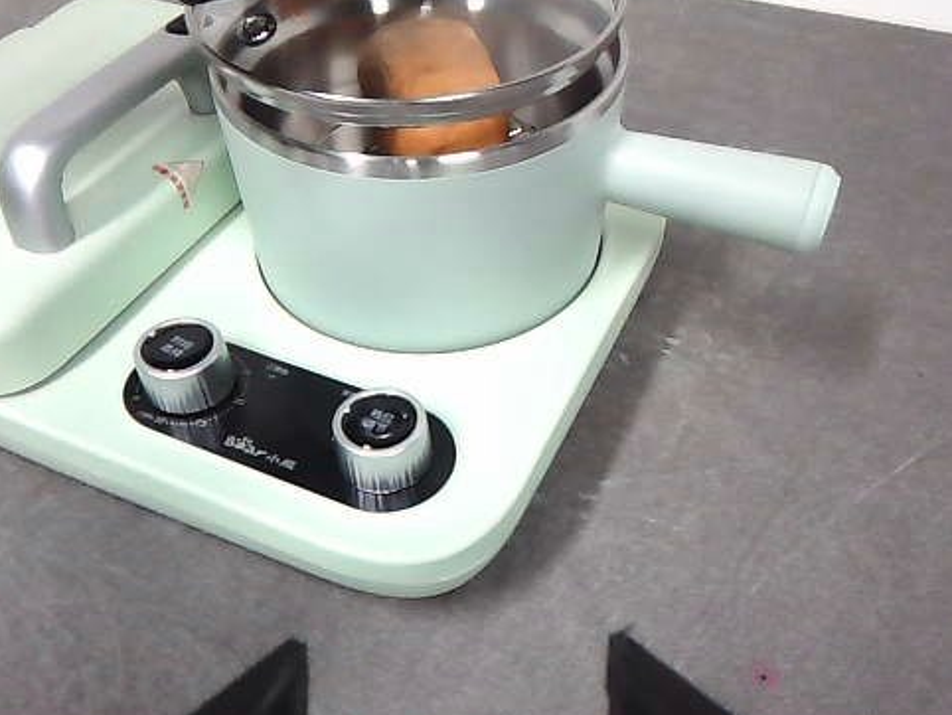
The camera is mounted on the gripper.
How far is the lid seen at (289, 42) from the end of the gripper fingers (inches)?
roughly 12.0 inches

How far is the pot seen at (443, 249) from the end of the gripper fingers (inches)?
roughly 8.6 inches

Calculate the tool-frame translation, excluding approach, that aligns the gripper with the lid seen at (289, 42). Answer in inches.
left by 2.5 inches / up by 3.8 inches

